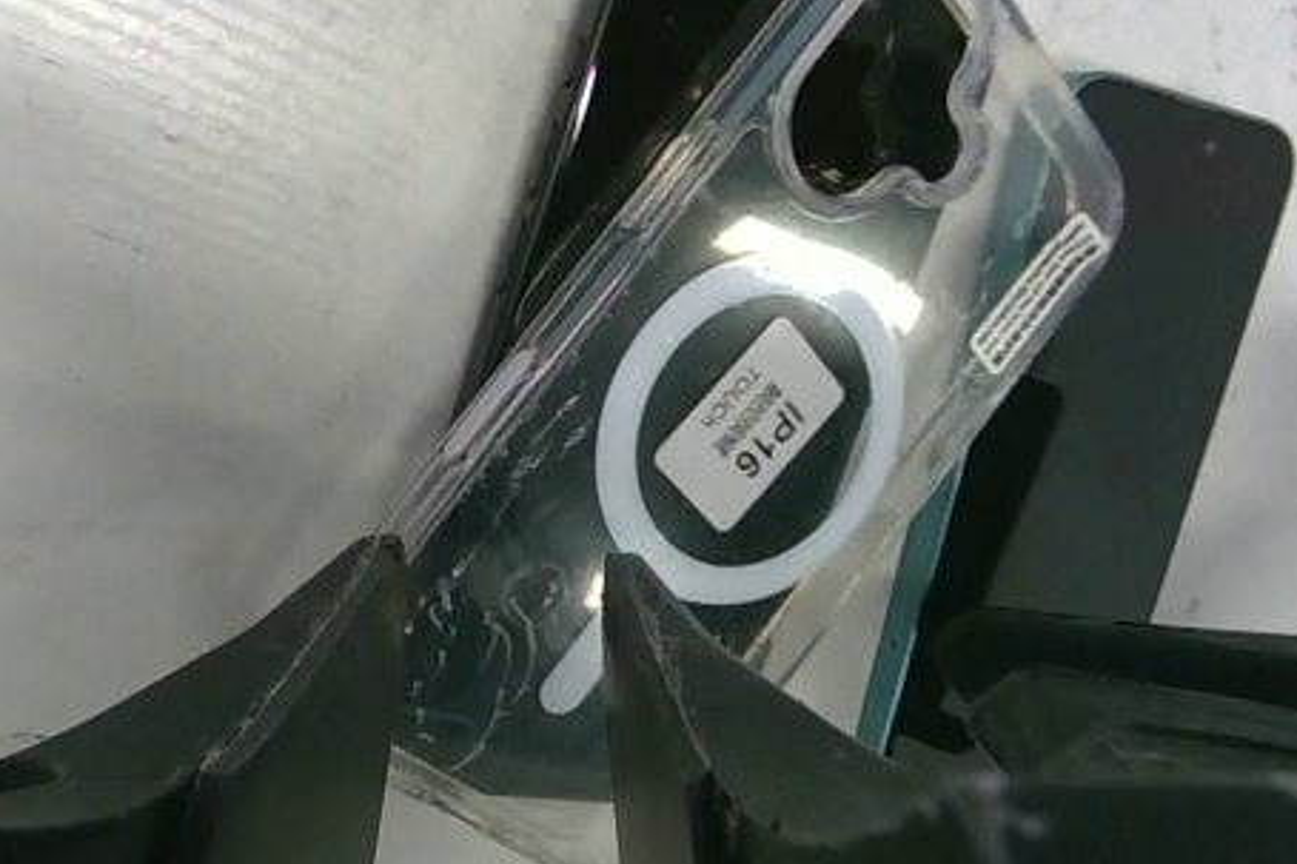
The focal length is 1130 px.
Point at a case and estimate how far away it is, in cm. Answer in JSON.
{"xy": [753, 380], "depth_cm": 17.1}
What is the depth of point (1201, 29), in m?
0.220
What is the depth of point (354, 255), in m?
0.159
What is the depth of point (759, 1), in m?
0.169
